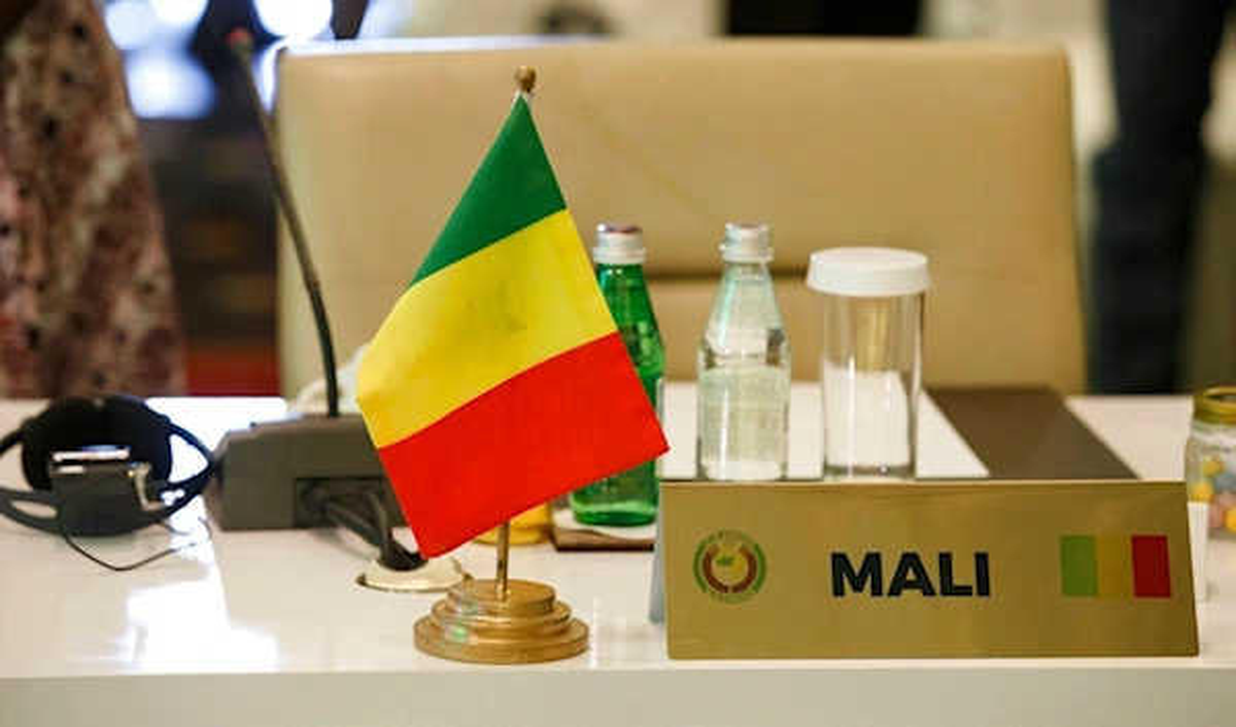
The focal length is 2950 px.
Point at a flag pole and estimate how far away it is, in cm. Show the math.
Pixel: (501, 598)
Edges: (501, 660), (526, 66)
Size in pixels = √((526 − 501)² + (660 − 66)²) = 595 px
Real size ≈ 34.0 cm
Depth = focal length × real size / size in pixels = 2950 × 34.0 / 595 = 168.6 cm
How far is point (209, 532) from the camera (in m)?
1.949
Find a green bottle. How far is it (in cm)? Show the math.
Pixel: (649, 367)
Edges: (625, 524), (631, 225)
Size in pixels = √((631 − 625)² + (524 − 225)²) = 299 px
Real size ≈ 19.9 cm
Depth = focal length × real size / size in pixels = 2950 × 19.9 / 299 = 196.3 cm
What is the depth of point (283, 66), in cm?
250.7
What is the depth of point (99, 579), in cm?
184.1
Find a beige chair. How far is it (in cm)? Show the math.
Pixel: (703, 176)
Edges: (283, 151), (1068, 200)
Size in pixels = √((1068 − 283)² + (200 − 151)²) = 787 px
Real size ≈ 66.4 cm
Depth = focal length × real size / size in pixels = 2950 × 66.4 / 787 = 248.9 cm
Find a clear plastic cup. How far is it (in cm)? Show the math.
Pixel: (870, 359)
Edges: (870, 248), (870, 480)
Size in pixels = 480 − 248 = 232 px
Real size ≈ 16.2 cm
Depth = focal length × real size / size in pixels = 2950 × 16.2 / 232 = 206.0 cm
